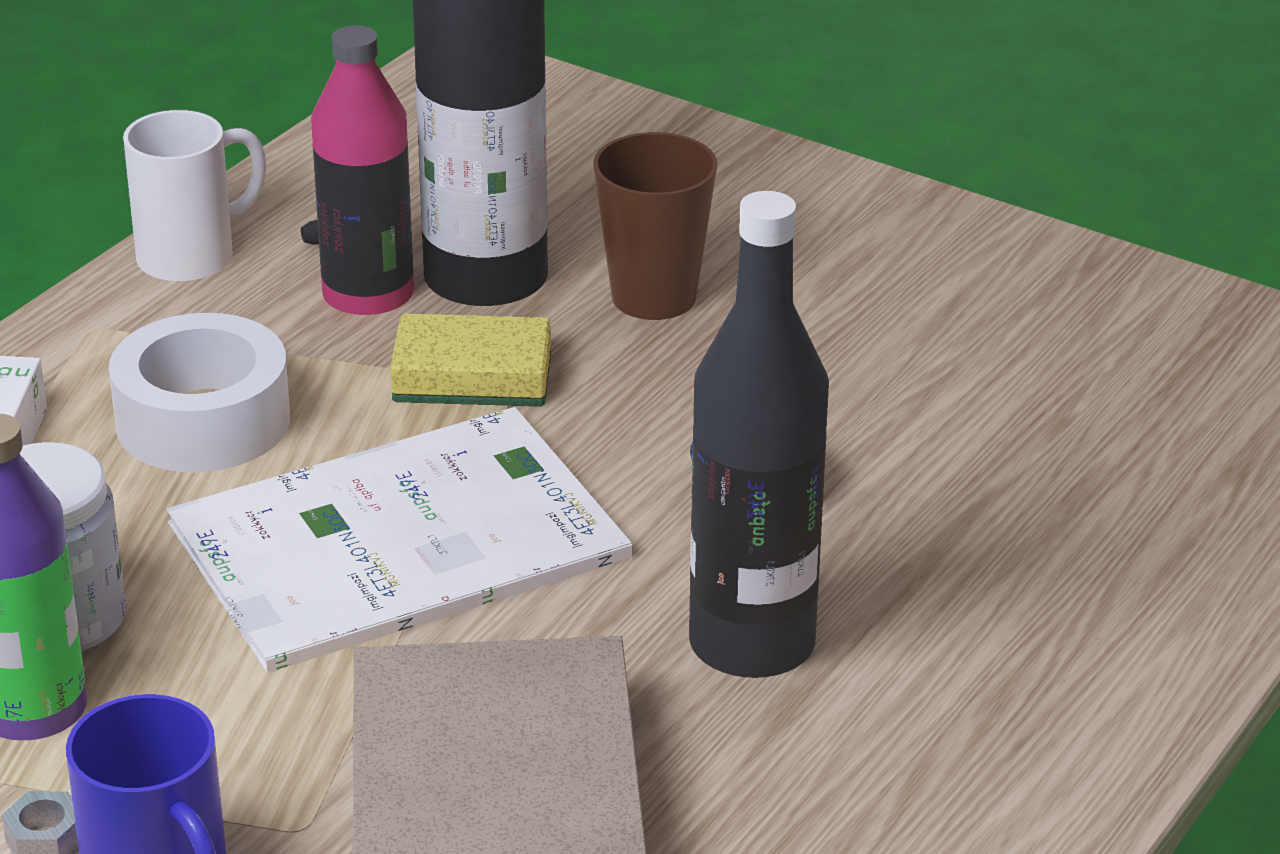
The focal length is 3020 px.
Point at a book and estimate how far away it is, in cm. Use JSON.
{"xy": [395, 537], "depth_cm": 186.5}
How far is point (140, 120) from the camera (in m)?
2.111
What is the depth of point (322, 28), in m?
3.720
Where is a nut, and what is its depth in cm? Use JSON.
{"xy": [41, 816], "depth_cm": 166.2}
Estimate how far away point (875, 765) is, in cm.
171.3
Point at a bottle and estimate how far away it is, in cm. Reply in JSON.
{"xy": [362, 182], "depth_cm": 202.9}
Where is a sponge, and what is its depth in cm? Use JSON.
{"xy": [471, 360], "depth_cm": 199.2}
